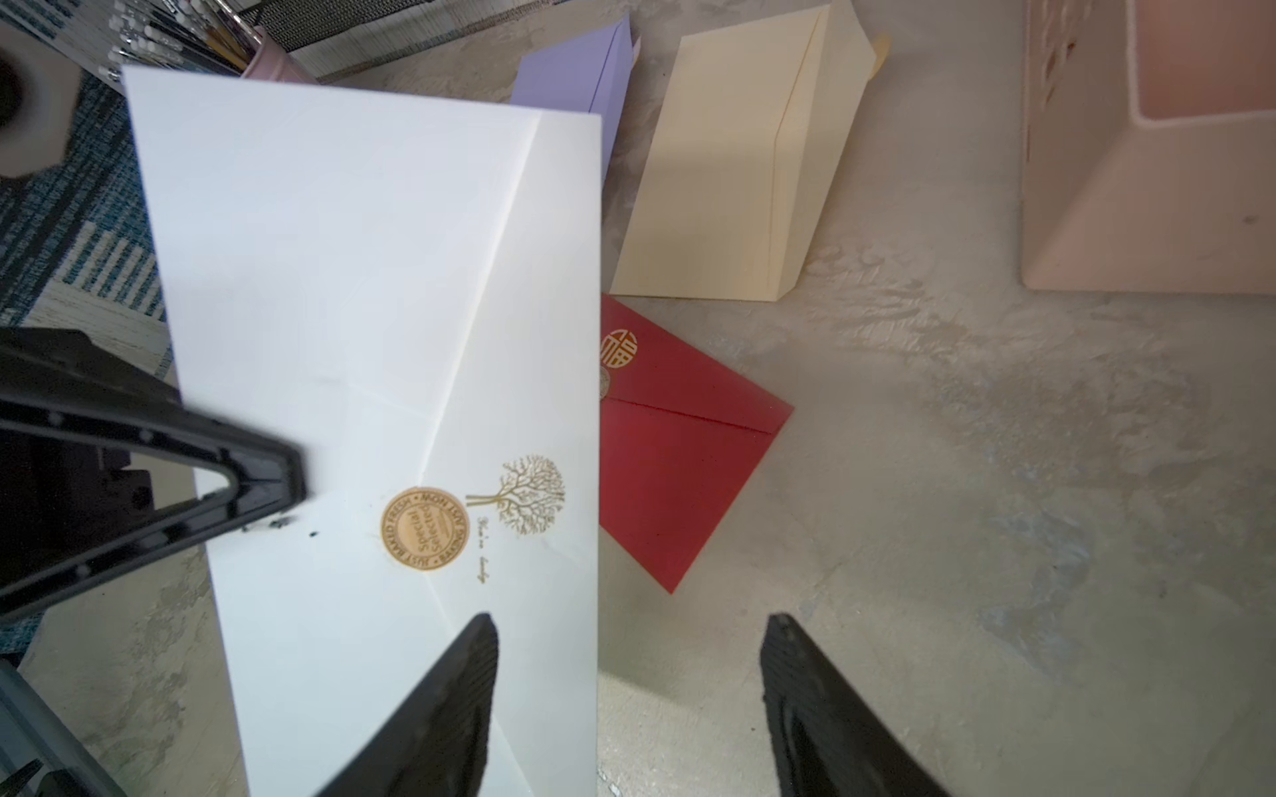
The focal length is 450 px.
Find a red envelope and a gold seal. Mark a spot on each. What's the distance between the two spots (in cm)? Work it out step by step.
Red envelope: pixel (691, 447), depth ≈ 25.2 cm
Gold seal: pixel (425, 529), depth ≈ 14.7 cm
Offset across the image ≈ 10.2 cm
Depth offset = 25.2 - 14.7 = 10.5 cm
Distance = √(offset across the image² + depth offset²) = √(10.2² + 10.5²) = 14.6 cm
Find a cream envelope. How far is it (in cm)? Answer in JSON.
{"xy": [726, 172], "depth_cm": 30.6}
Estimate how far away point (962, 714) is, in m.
0.175
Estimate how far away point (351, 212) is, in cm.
12.7
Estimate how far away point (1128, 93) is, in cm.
14.1
